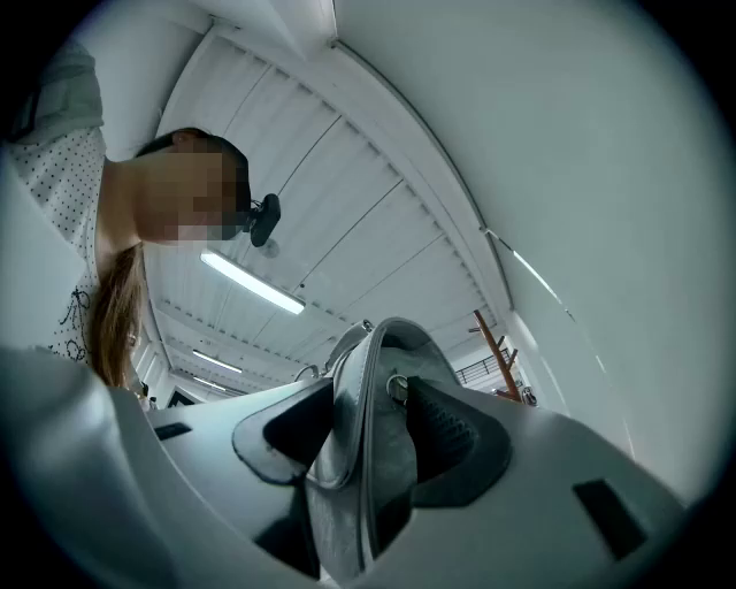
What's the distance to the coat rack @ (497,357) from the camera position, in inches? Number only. 24.2
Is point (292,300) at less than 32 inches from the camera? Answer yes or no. no
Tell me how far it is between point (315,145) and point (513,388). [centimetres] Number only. 196.7
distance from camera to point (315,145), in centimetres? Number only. 113.2
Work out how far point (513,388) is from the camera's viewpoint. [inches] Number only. 20.0
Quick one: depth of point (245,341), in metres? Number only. 3.045
